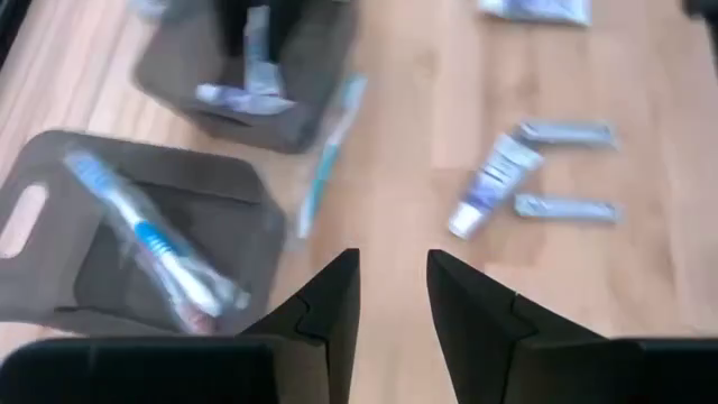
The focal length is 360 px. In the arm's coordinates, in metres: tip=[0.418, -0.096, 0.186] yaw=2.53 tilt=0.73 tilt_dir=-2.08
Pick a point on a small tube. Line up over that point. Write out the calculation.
Small tube: pixel (514, 161)
Spot straight below the gripper: (398, 319)
Gap right in the image ≈ 0.101 m
Gap up in the image ≈ 0.123 m
Image right, in the arm's axes = (cos(yaw), sin(yaw)) = (cos(2.53), sin(2.53)) = (-0.819, 0.574)
Image up, in the arm's axes = (-sin(yaw), cos(yaw)) = (-0.574, -0.819)
Move = gap right × image right + gap up × image up = 0.101 × (-0.819, 0.574) + 0.123 × (-0.574, -0.819) = (-0.153, -0.043) m
Target = tip + move = (0.418, -0.096) + (-0.153, -0.043) = (0.265, -0.139) m
Distance to move = √((-0.153)² + (-0.043)²) = 0.159 m
Already lined up (within 0.02 m)? 0.159 ≥ 0.02, so no
